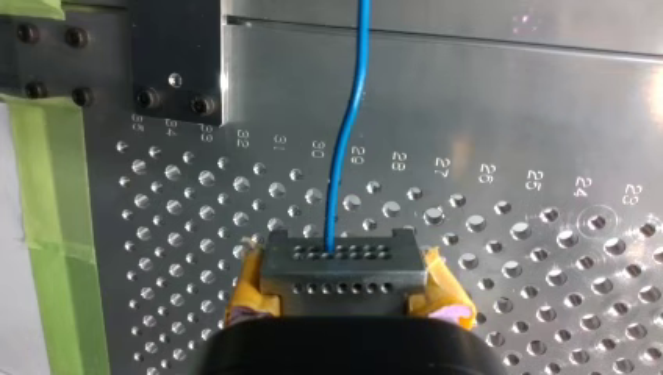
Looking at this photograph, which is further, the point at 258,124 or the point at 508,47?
the point at 258,124

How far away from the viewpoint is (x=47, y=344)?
1.074ft

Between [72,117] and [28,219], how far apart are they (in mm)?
80

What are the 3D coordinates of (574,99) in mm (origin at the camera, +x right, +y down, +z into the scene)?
(99, -42, 195)

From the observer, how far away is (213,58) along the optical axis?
0.737 ft

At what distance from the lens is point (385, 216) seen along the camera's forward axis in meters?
0.23

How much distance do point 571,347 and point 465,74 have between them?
143 mm

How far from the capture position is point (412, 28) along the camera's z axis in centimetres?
20.2

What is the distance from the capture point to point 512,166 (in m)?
0.21

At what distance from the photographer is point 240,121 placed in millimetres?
236

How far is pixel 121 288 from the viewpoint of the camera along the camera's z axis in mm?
293

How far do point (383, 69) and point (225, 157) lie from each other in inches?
3.66

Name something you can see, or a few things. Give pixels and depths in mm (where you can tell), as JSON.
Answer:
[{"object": "grey holed block", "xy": [344, 263]}, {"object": "blue cable", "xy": [344, 139]}, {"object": "bench", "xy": [548, 117], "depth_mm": 200}]

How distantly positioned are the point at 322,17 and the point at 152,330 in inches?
8.47

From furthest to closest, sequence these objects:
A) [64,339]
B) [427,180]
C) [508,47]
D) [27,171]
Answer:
[64,339], [27,171], [427,180], [508,47]

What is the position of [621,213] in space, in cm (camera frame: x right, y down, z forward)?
(12.5, 0.5, 20.5)

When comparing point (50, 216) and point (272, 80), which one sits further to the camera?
point (50, 216)

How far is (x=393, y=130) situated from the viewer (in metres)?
0.22
